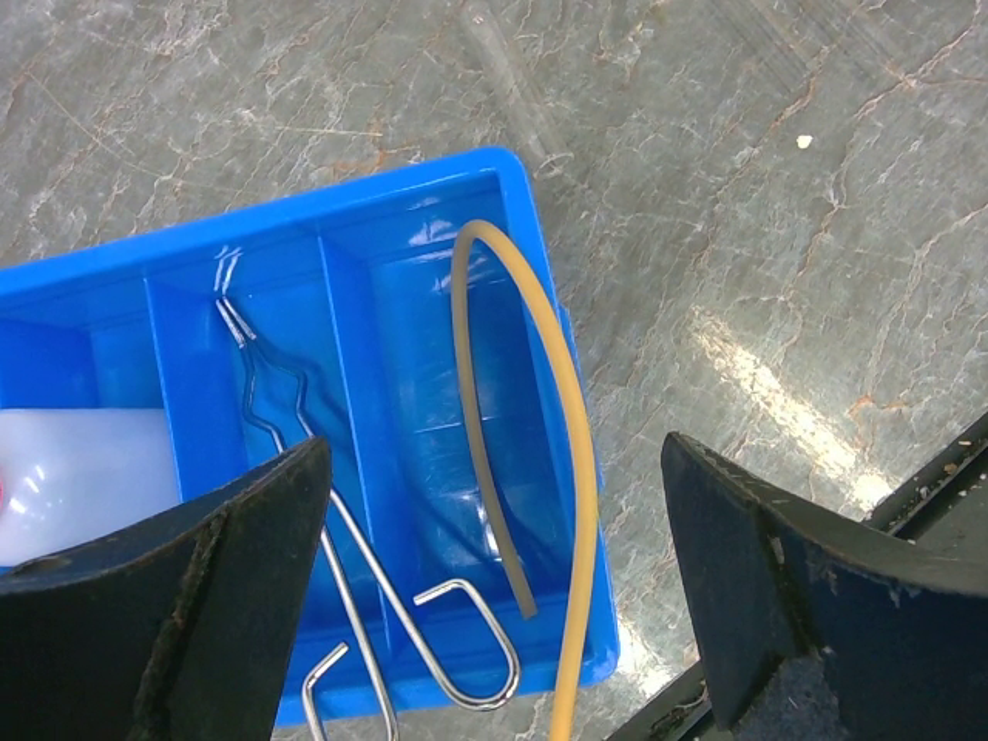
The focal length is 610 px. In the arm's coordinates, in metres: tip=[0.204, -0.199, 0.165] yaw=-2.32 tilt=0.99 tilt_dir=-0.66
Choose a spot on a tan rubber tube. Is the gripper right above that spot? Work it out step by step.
Tan rubber tube: at (479, 230)
Where the gripper would land: (543, 441)
Gap right in the image ≈ -0.018 m
Gap up in the image ≈ 0.081 m
Image right, in the arm's axes = (cos(yaw), sin(yaw)) = (cos(-2.32), sin(-2.32)) = (-0.681, -0.732)
Image up, in the arm's axes = (-sin(yaw), cos(yaw)) = (0.732, -0.681)
Move = gap right · image right + gap up · image up = -0.018 · (-0.681, -0.732) + 0.081 · (0.732, -0.681) = (0.072, -0.042) m
Goal = tip + move = (0.204, -0.199) + (0.072, -0.042) = (0.276, -0.241) m
Length of the move = √(0.072² + (-0.042)²) = 0.083 m
Lined up (within 0.02 m)? 0.083 ≥ 0.02, so no
